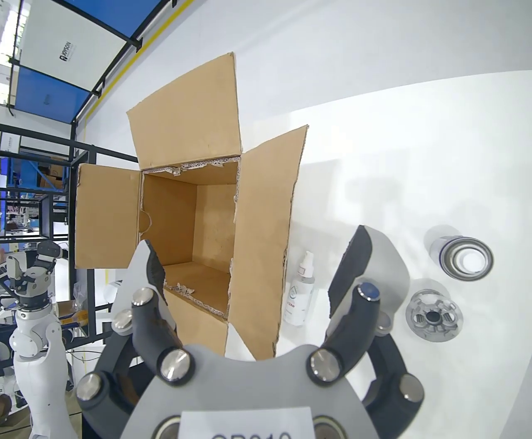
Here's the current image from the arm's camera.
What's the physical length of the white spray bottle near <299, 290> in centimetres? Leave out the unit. 13.3
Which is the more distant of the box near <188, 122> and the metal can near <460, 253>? box
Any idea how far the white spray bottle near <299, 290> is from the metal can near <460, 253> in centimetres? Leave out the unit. 23.5
